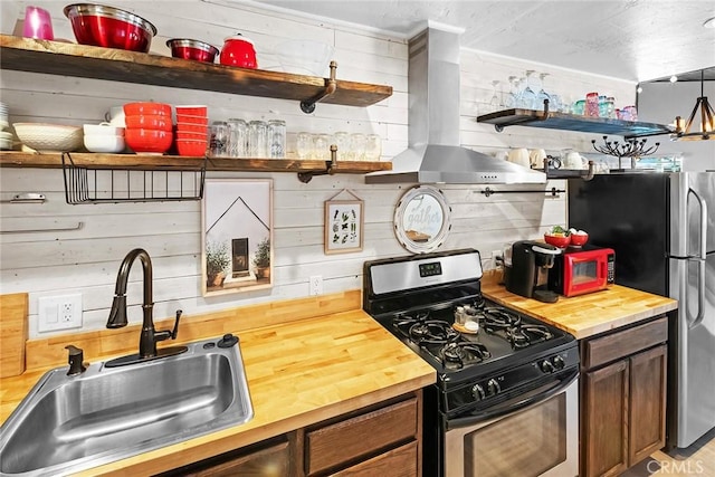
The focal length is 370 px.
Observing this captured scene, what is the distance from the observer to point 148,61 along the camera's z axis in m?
1.17

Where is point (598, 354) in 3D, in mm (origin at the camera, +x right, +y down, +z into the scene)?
(1112, 536, 1697)

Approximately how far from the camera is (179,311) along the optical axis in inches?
57.5

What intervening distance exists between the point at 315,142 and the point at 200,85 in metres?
0.50

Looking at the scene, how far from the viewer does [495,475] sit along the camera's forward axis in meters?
1.39

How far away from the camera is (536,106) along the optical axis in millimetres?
2168

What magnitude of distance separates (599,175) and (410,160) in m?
1.50

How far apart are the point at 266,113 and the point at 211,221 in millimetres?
540

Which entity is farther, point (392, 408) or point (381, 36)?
point (381, 36)

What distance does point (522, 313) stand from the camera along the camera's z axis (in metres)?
1.90

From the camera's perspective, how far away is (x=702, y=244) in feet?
6.62

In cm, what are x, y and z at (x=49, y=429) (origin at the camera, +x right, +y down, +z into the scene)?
(-97, 60, 116)

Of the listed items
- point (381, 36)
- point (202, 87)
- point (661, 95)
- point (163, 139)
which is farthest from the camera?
point (661, 95)

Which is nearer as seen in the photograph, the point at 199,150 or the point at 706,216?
the point at 199,150

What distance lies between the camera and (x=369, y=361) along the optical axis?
1.38 meters

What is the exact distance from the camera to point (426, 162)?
1.62m

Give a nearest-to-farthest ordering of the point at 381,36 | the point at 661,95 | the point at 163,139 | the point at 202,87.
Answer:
the point at 163,139, the point at 202,87, the point at 381,36, the point at 661,95

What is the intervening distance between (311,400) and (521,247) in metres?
1.55

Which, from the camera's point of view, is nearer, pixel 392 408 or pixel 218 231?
pixel 392 408

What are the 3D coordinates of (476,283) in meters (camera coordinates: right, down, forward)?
(0.69, 0.26, 2.13)

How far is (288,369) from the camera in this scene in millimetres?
1326

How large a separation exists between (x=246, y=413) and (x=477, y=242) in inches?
65.5

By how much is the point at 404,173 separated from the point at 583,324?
1.08 meters
